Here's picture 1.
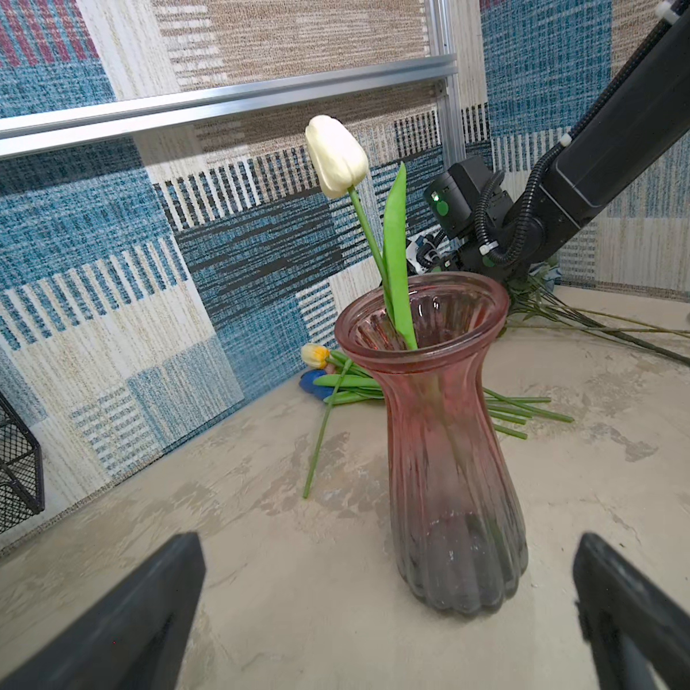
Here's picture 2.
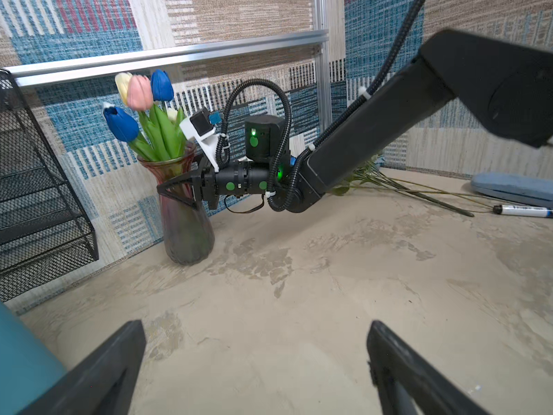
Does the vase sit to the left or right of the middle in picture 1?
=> Right.
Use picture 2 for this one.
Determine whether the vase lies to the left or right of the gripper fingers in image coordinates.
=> Left.
